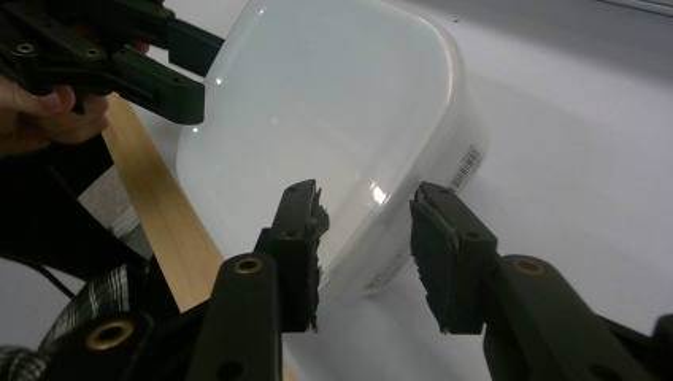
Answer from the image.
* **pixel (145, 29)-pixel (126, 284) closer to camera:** pixel (145, 29)
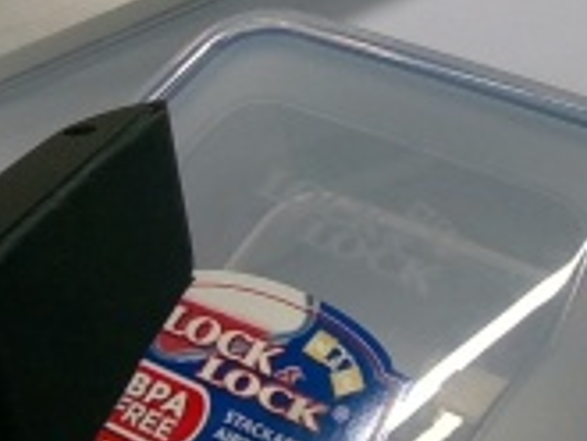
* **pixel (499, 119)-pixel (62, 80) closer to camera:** pixel (499, 119)
